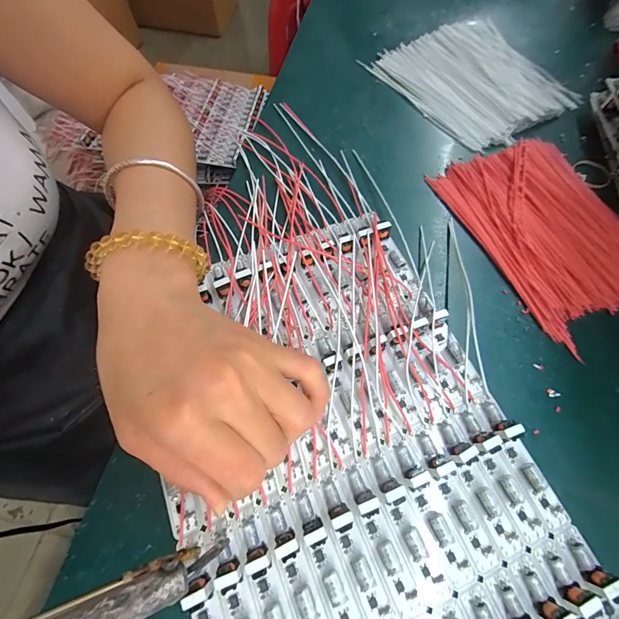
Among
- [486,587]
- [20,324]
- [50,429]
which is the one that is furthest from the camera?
[50,429]

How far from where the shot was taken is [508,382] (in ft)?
0.68

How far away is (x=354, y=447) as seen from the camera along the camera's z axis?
189 mm

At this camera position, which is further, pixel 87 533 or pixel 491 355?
pixel 491 355

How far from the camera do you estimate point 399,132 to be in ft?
0.96

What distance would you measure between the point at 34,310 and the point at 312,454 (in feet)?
0.85

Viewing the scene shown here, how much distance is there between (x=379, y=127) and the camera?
295 mm

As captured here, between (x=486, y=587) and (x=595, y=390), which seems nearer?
(x=486, y=587)

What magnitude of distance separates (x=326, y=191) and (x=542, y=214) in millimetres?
165

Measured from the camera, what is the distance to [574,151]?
29.1 cm

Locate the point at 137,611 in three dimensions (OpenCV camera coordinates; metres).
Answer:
(-0.062, 0.108, 0.118)

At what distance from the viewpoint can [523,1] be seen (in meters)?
0.40

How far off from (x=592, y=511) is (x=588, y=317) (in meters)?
0.12

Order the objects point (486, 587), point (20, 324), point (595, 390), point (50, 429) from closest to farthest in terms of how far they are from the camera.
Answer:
point (486, 587) → point (595, 390) → point (20, 324) → point (50, 429)

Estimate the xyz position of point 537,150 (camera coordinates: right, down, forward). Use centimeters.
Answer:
(18.6, -13.0, 26.9)

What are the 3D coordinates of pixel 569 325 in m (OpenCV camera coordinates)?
(0.175, 0.011, 0.222)

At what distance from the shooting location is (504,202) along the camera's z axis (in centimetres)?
25.5

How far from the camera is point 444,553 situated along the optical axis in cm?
16.9

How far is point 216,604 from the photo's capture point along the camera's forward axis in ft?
0.52

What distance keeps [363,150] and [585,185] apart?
187 millimetres

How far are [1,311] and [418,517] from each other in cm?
30.4

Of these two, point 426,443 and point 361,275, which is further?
point 361,275

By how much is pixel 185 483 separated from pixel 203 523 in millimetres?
34
